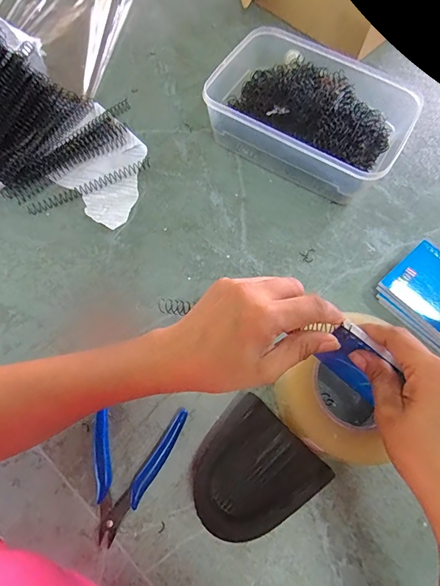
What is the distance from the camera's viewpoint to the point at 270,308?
220 millimetres

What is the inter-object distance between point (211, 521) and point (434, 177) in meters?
0.482

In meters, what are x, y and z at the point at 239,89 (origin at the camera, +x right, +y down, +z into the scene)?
(0.026, -0.273, 0.494)

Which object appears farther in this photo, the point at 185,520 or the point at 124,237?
the point at 124,237

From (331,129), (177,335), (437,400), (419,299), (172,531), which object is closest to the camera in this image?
(437,400)

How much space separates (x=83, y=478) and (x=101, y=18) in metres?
0.653

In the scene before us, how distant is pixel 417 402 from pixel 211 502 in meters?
0.195

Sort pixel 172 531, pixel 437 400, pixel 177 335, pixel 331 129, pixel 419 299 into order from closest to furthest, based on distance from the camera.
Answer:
pixel 437 400 < pixel 177 335 < pixel 172 531 < pixel 419 299 < pixel 331 129

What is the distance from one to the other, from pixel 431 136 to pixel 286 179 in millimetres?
226

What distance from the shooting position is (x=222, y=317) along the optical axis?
0.755 feet

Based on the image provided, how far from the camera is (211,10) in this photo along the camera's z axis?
609mm

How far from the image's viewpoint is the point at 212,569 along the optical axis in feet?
1.030

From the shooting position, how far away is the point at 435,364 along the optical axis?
21.4cm

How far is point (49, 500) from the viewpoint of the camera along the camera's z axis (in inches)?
12.90

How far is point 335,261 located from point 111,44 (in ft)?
1.536

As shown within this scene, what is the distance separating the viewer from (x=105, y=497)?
1.064ft

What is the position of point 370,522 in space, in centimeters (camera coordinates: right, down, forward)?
(13.3, 20.3, 32.7)

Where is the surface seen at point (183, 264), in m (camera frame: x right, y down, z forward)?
(-0.042, -0.032, 0.419)

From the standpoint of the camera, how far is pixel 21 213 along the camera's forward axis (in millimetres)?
437

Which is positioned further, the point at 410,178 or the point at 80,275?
the point at 410,178

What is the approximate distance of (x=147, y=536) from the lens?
31.9 cm

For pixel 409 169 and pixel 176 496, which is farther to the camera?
pixel 409 169

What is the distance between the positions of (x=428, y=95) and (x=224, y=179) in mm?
346
